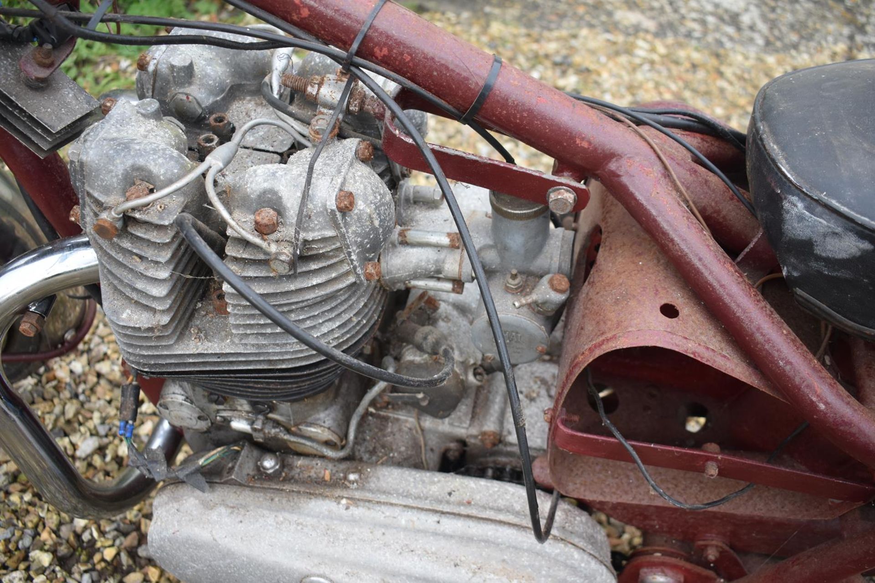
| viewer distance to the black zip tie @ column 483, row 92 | 74.9 centimetres |
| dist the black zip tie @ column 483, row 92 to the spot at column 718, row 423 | 41.2 centimetres |
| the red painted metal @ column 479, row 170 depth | 76.6 centimetres |
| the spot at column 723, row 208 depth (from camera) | 80.5 centimetres |
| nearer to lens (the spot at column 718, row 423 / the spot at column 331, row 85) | the spot at column 331, row 85 |
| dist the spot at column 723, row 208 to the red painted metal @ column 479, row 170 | 20.4 centimetres |
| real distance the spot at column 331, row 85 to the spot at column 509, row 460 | 39.6 centimetres |
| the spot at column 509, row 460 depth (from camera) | 96.1 centimetres |
